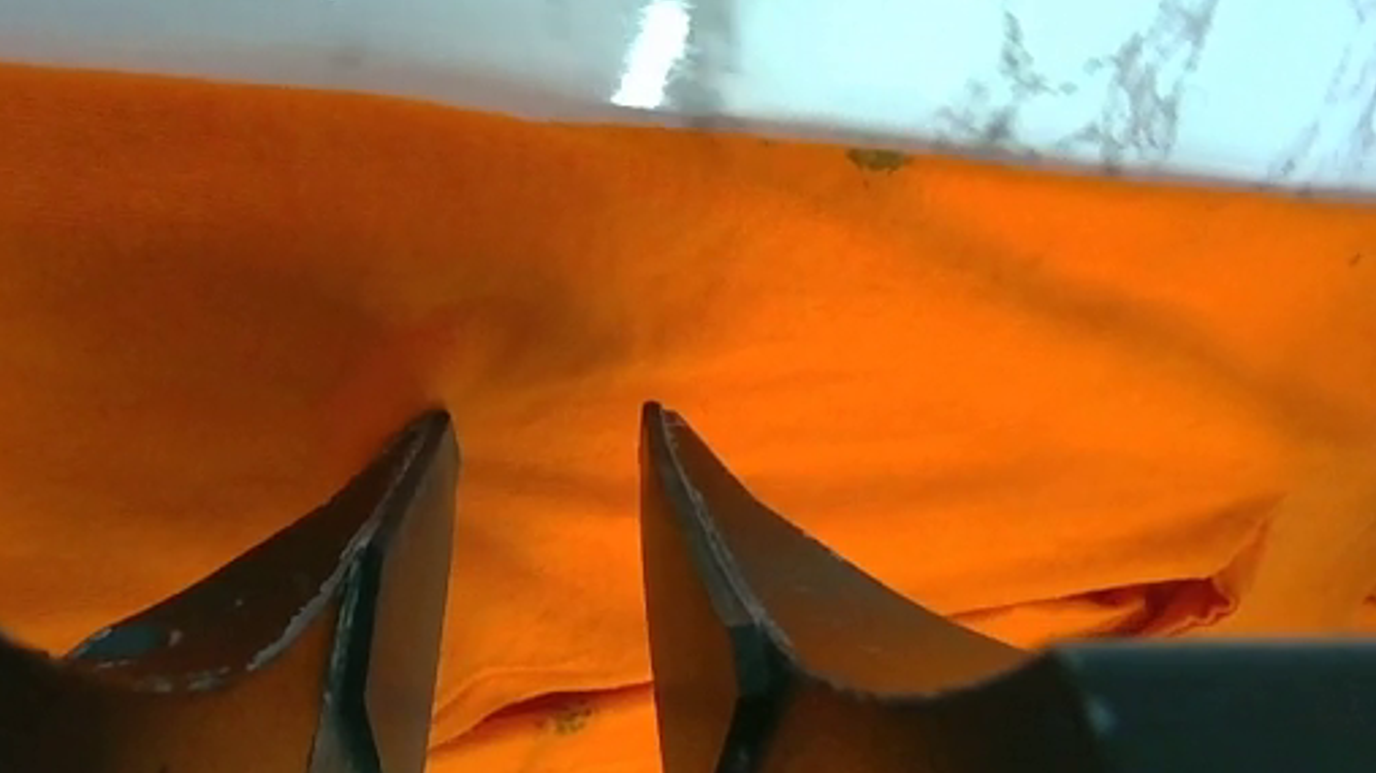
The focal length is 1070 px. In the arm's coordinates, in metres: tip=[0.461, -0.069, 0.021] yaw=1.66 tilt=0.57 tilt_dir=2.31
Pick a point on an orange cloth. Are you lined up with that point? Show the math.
Orange cloth: pixel (25, 334)
Spot straight below the gripper: (516, 410)
Offset right in the picture ~ -0.060 m
Offset up in the picture ~ 0.030 m
Picture right, in the arm's axes = (cos(yaw), sin(yaw)) = (cos(1.66), sin(1.66)) = (-0.089, 0.996)
Picture up, in the arm's axes = (-sin(yaw), cos(yaw)) = (-0.996, -0.089)
Move = offset right * picture right + offset up * picture up = -0.060 * (-0.089, 0.996) + 0.030 * (-0.996, -0.089) = (-0.025, -0.062) m
Goal = tip + move = (0.461, -0.069) + (-0.025, -0.062) = (0.436, -0.131) m
Length of the move = sqrt((-0.025)**2 + (-0.062)**2) = 0.067 m
Lined up (within 0.02 m)? 0.067 >= 0.02, so no
